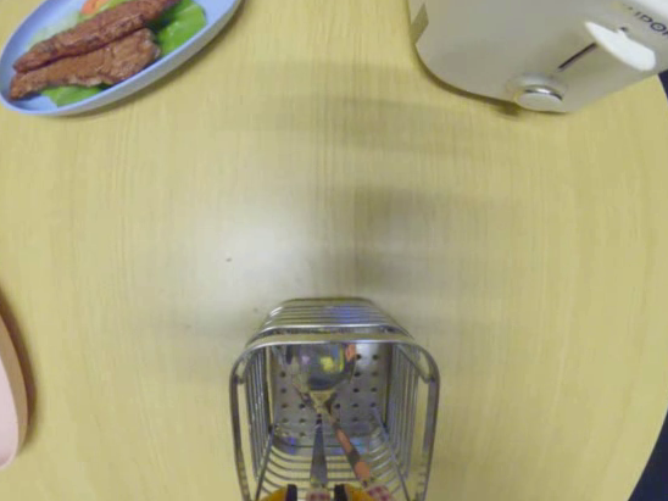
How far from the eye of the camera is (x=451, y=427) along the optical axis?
0.229 meters

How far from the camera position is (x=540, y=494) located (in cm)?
23.0

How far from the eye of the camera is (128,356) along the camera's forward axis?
225 mm

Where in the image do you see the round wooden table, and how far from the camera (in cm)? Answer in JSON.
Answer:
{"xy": [311, 181], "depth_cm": 23.2}

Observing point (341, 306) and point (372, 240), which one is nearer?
point (341, 306)

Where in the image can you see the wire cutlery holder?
[250, 412]

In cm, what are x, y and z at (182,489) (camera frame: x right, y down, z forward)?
(-11.4, 19.7, 22.2)

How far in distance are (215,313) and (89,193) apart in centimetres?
13.1

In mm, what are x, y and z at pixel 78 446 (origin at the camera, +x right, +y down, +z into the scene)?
(-199, 161, 217)

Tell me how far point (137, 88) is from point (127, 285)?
0.487ft

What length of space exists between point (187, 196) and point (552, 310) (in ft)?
0.825

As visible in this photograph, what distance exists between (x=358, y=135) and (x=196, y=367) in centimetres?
19.4

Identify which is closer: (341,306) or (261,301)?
(341,306)

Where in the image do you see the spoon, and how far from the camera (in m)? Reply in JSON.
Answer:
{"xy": [319, 368], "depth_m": 0.211}

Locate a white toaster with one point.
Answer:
[541,0]

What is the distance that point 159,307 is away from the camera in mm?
227

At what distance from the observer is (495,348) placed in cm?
23.2

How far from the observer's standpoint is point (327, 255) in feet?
0.759

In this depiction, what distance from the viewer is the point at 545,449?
0.760ft

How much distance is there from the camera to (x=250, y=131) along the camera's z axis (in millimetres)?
231
